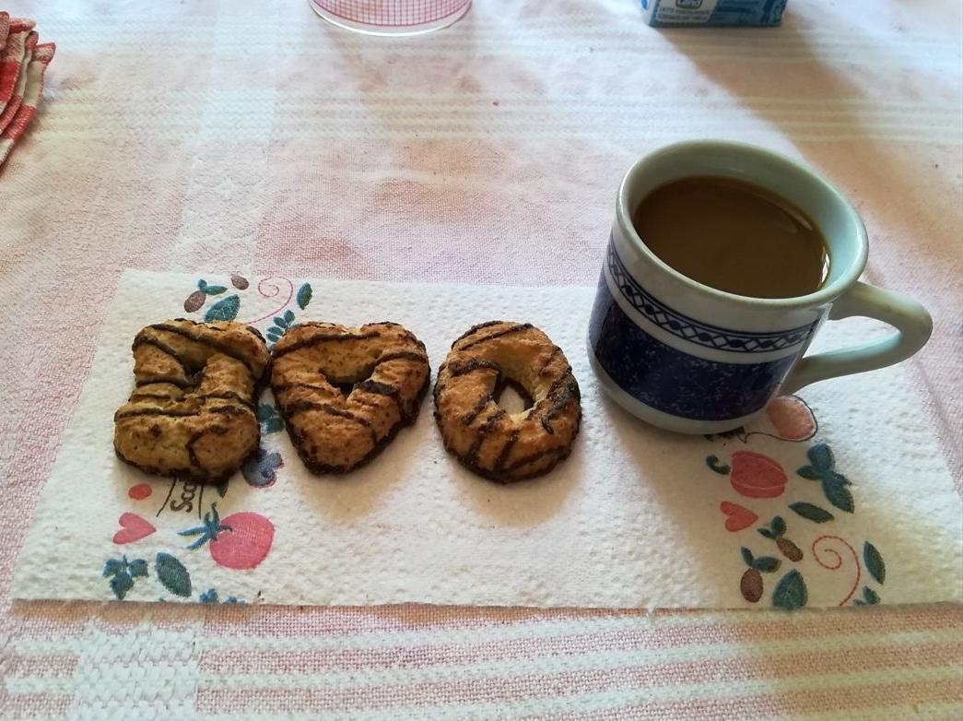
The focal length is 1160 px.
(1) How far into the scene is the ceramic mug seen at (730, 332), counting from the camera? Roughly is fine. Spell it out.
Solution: fourteen inches
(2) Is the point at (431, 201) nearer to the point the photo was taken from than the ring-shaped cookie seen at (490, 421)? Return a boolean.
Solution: false
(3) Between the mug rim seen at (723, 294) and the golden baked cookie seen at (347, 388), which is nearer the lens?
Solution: the mug rim
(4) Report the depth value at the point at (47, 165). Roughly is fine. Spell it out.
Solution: nineteen inches
